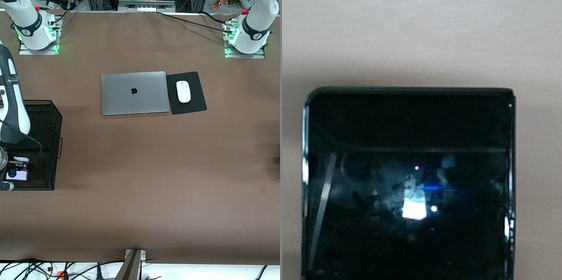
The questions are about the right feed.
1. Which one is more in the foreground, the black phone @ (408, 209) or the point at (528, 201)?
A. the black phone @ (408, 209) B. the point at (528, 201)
A. the black phone @ (408, 209)
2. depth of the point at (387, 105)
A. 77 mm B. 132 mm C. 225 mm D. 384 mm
B. 132 mm
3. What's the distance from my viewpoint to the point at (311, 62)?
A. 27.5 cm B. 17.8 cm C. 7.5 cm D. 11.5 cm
B. 17.8 cm
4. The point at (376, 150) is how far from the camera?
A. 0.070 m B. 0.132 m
B. 0.132 m
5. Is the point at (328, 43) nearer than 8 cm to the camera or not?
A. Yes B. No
B. No
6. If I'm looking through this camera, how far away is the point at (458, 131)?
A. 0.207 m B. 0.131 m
B. 0.131 m
